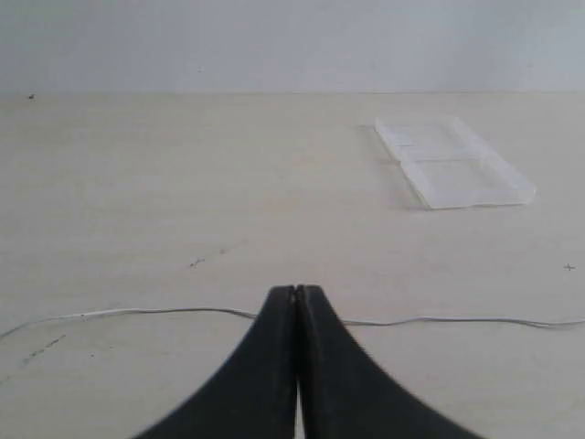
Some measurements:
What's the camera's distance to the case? 53.2 centimeters
